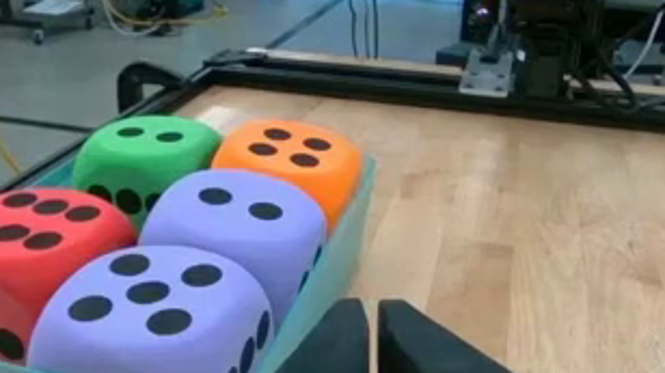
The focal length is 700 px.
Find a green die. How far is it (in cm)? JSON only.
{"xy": [141, 152], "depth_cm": 40.1}
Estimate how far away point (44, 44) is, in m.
4.128
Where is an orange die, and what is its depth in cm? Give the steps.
Location: (294, 152)
Endpoints: (238, 129), (352, 193)
Size in pixels = √((352 - 238)² + (193 - 129)²) = 131 px
Actual size ≈ 8.2 cm
Depth = focal length · actual size / size in pixels = 700 · 8.2 / 131 = 43.8 cm
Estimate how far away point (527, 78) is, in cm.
71.5
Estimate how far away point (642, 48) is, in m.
0.974
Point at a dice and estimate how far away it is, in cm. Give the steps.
Location: (156, 324)
Endpoints: (57, 293), (264, 347)
Size in pixels = √((264 - 57)² + (347 - 293)²) = 214 px
Actual size ≈ 8.5 cm
Depth = focal length · actual size / size in pixels = 700 · 8.5 / 214 = 27.8 cm
